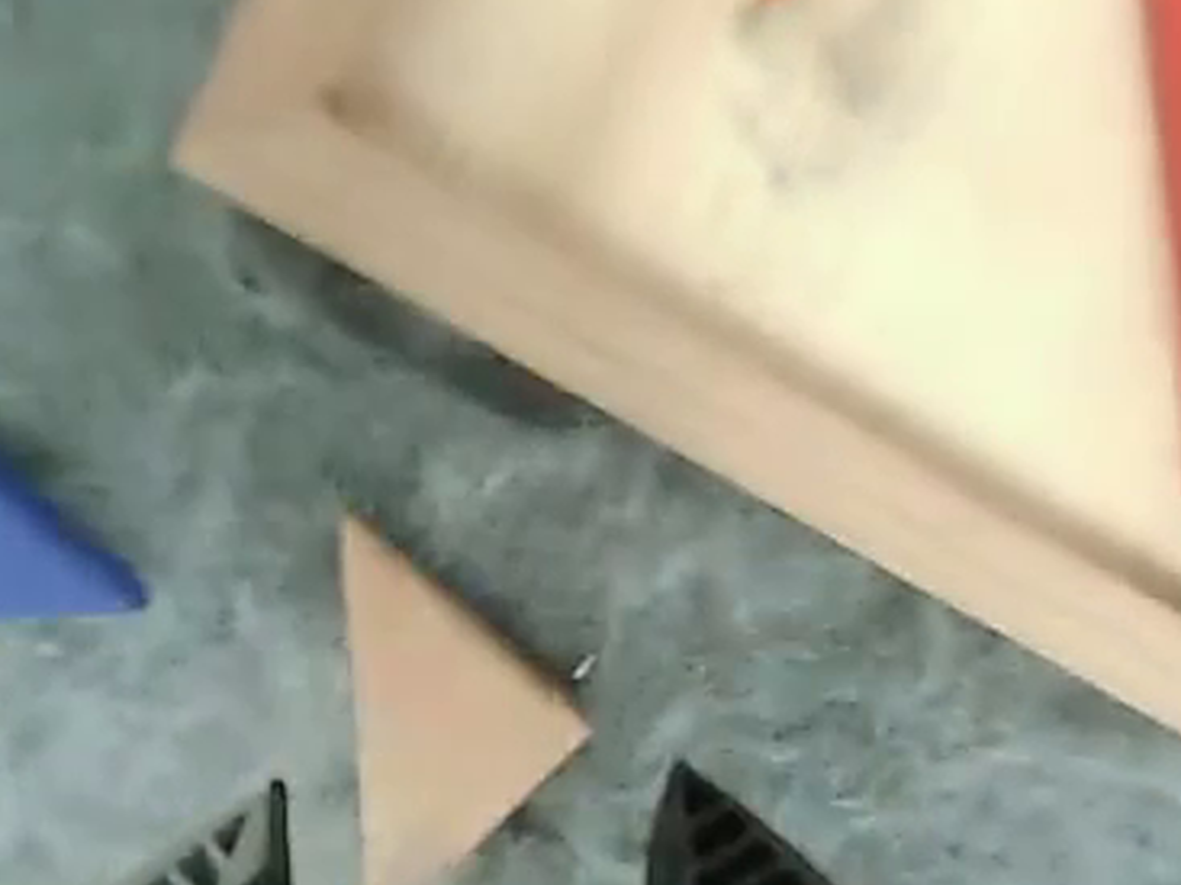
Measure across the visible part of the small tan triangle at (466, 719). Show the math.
Real span ≈ 2.4 cm
Opposite edges: (354, 728), (582, 711)
Span in the image = √((582 − 354)² + (728 − 711)²) = 229 px
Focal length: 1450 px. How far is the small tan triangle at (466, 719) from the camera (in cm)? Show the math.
Distance = focal length × real span ÷ span in the image = 1450 × 2.4 ÷ 229 = 15.2 cm
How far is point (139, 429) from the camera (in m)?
0.15
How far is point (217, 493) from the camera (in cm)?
15.0
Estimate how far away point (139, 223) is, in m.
0.14
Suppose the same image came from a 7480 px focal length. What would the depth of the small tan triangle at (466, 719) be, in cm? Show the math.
Distance = focal length × real span ÷ span in the image = 7480 × 2.4 ÷ 229 = 78.4 cm
